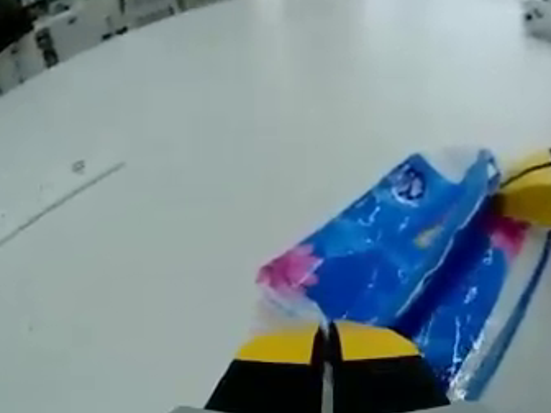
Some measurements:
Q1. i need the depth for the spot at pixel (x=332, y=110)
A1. Roughly 28.9 centimeters

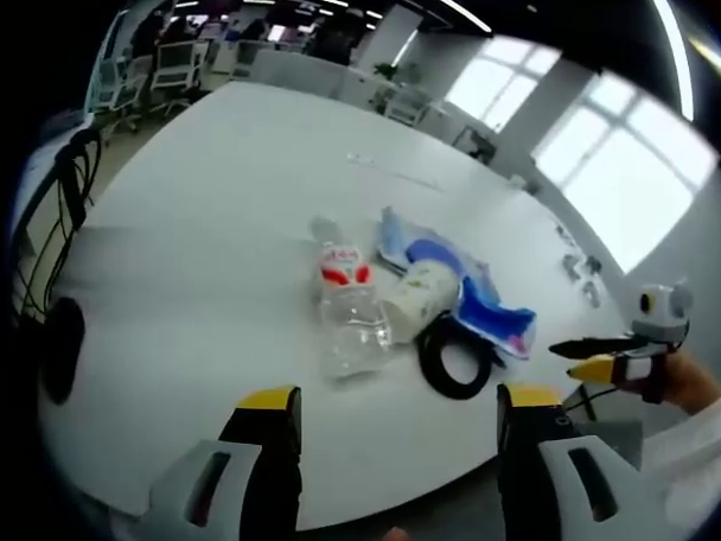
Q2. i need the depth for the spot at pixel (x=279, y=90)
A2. Roughly 73.9 centimeters

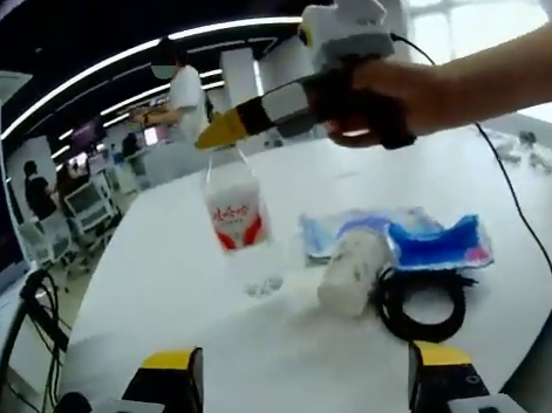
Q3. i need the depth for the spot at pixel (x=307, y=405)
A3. Roughly 16.1 centimeters

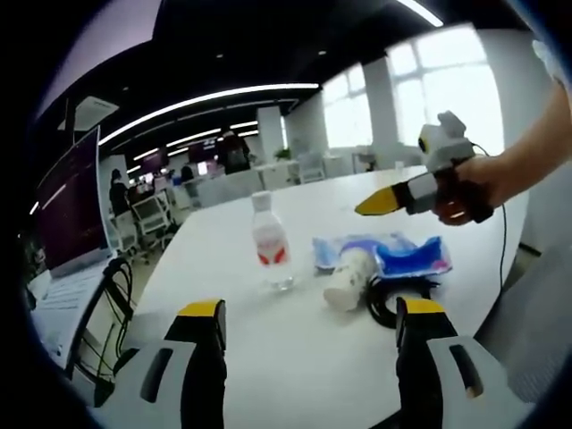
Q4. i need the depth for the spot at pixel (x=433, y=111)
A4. Roughly 180.6 centimeters

